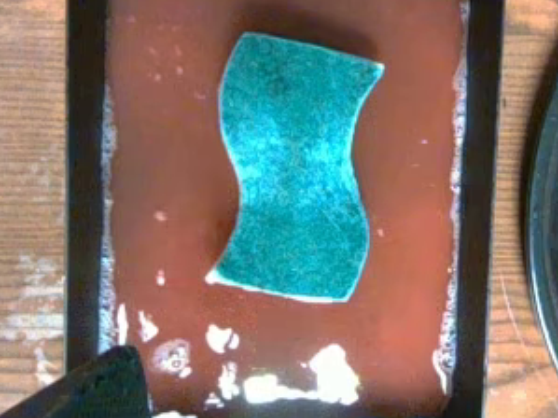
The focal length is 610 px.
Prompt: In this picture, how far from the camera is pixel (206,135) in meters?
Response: around 0.30 m

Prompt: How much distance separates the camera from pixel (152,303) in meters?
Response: around 0.31 m

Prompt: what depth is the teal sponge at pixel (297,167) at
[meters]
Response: around 0.30 m

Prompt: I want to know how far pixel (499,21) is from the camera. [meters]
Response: around 0.27 m

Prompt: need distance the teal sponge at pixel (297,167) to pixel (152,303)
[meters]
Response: around 0.09 m

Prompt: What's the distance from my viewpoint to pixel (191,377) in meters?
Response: around 0.31 m

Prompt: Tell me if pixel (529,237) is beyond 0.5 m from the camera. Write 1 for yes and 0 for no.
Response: 0

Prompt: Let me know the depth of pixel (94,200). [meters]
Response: around 0.29 m

